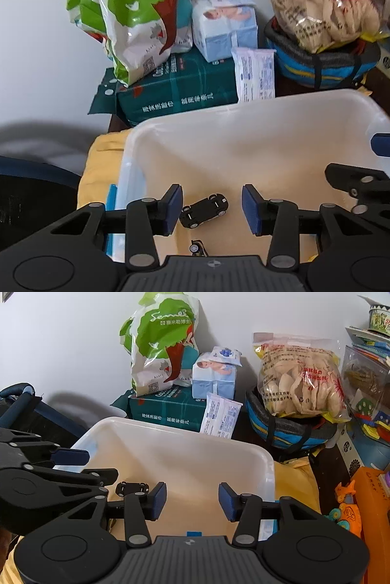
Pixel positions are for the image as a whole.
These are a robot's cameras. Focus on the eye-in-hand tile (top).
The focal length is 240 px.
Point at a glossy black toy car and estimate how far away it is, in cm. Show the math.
Location: (204, 209)
Edges: (198, 201), (208, 221)
Span in the image = √((208 − 198)² + (221 − 201)²) = 22 px
Real span ≈ 2.9 cm
Depth = focal length × real span / span in the image = 240 × 2.9 / 22 = 31.6 cm
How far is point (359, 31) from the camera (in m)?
0.381
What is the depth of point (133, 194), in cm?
20.1
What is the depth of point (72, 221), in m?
0.079
